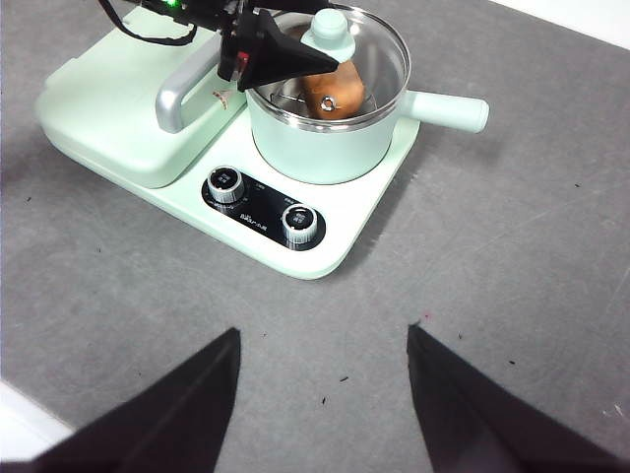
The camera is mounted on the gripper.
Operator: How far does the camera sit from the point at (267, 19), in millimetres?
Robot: about 367 mm
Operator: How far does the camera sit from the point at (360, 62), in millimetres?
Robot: about 458 mm
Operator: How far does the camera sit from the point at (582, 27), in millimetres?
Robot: about 670 mm
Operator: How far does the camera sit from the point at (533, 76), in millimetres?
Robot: about 621 mm
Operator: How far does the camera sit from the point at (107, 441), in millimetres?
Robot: about 71 mm
